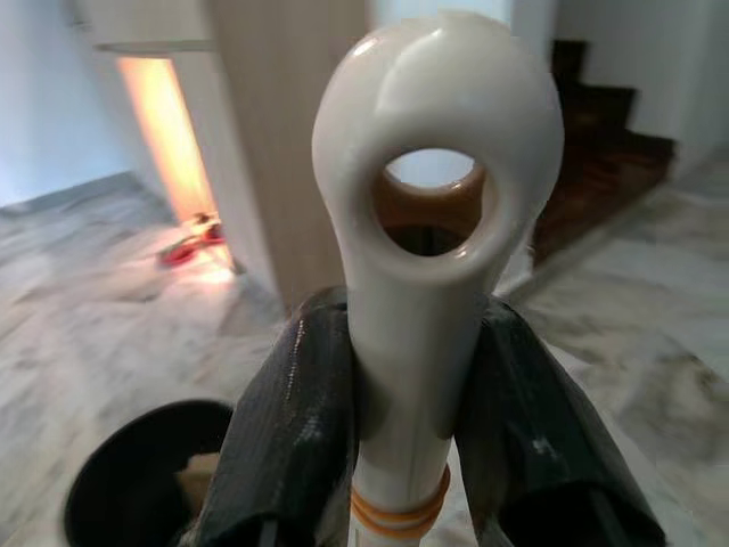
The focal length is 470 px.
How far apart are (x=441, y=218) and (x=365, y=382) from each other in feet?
0.092

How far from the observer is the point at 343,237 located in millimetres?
67

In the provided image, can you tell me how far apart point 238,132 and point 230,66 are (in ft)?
0.466

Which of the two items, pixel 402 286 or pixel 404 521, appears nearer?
pixel 402 286

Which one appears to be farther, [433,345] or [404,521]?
[404,521]

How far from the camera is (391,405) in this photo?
7.4cm

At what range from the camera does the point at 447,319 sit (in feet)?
0.210

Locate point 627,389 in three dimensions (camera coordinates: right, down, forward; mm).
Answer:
(569, 263, 1015)

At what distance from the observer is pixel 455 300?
0.205 ft

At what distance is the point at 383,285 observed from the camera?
64mm

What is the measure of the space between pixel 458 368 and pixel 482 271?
18mm

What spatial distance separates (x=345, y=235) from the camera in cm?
6.6

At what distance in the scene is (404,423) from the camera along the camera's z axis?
78mm

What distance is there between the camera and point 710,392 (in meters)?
0.987

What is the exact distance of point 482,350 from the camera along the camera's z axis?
7.9 cm

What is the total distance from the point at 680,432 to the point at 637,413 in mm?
80

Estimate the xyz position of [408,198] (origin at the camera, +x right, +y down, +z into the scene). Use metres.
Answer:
(0.006, -0.010, 0.067)

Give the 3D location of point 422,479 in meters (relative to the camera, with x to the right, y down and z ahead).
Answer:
(0.011, 0.043, 0.096)

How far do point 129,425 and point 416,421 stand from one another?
862mm

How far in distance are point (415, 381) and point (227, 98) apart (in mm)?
1096
